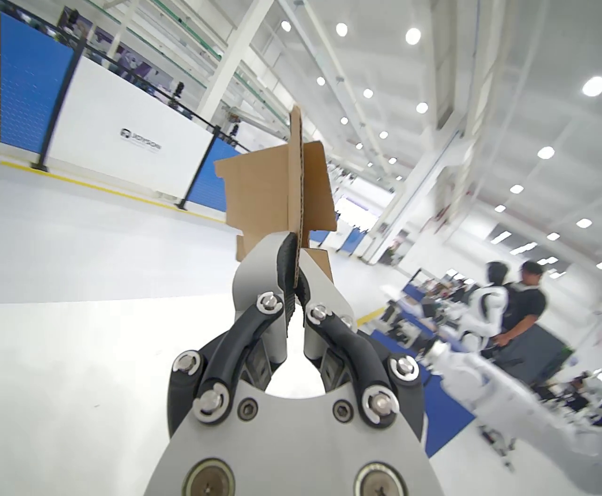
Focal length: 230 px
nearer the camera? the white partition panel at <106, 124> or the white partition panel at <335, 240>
The white partition panel at <106, 124>.
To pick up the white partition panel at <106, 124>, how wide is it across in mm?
888 mm.
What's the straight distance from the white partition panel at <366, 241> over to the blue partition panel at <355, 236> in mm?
320 mm.
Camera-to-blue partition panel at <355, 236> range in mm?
6447 mm.
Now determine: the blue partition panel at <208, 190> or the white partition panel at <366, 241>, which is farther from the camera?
The white partition panel.
